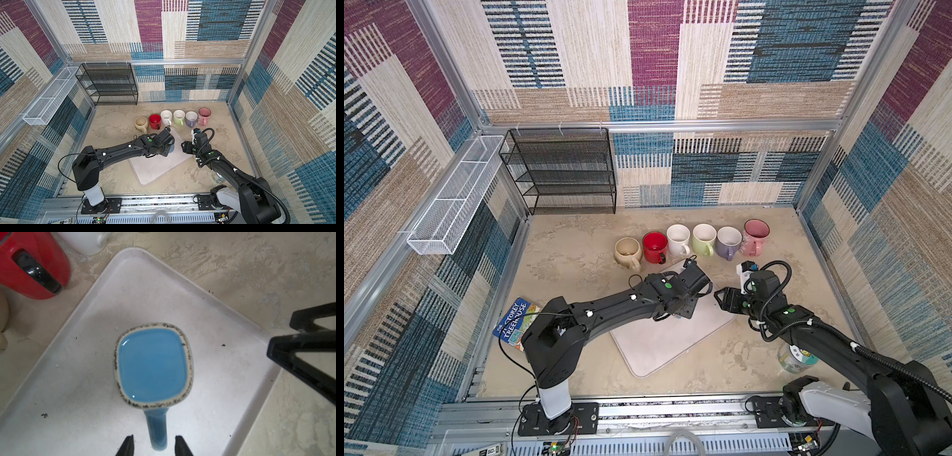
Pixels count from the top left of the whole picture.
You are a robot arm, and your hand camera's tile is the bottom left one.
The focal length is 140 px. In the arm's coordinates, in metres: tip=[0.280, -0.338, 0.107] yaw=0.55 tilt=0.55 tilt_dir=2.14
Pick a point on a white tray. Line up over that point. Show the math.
White tray: at (157, 285)
Where the gripper would land: (153, 424)
Gap right in the picture ≈ 0.005 m
Gap up in the picture ≈ 0.150 m
Picture right, in the arm's axes = (cos(yaw), sin(yaw)) = (cos(0.55), sin(0.55)) = (0.853, 0.523)
Picture up, in the arm's axes = (-sin(yaw), cos(yaw)) = (-0.523, 0.853)
Move = gap right × picture right + gap up × picture up = 0.005 × (0.853, 0.523) + 0.150 × (-0.523, 0.853) = (-0.074, 0.131) m
Target = tip + move = (0.280, -0.338) + (-0.074, 0.131) = (0.206, -0.207) m
Length of the move = √((-0.074)² + 0.131²) = 0.150 m
Lined up to begin with (within 0.02 m)? 0.150 ≥ 0.02, so no
